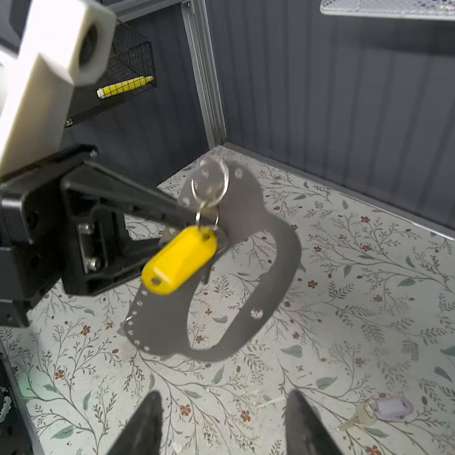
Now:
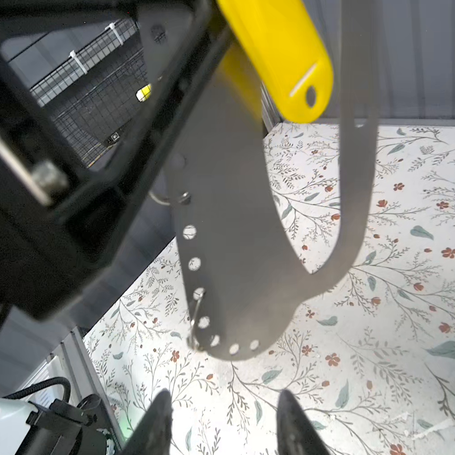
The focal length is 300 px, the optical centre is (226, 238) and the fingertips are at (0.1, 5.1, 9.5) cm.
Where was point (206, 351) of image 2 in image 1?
[116, 331]
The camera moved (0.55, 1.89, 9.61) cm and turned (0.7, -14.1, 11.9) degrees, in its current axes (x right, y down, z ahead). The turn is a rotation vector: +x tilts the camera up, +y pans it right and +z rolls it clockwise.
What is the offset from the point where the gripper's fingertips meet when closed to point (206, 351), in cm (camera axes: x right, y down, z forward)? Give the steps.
Same point in image 1: (116, 331)
Lens distortion: small, but non-square pixels can throw off triangulation
Depth ≈ 11.1 cm
Right of the camera ≈ -0.8 cm
Down from the camera ≈ 3.9 cm
Offset = (right, down, depth) − fingertips = (-0.8, 3.9, 11.1) − (0.1, 5.1, 9.5) = (-0.9, -1.2, 1.6) cm
Between the fingers? no
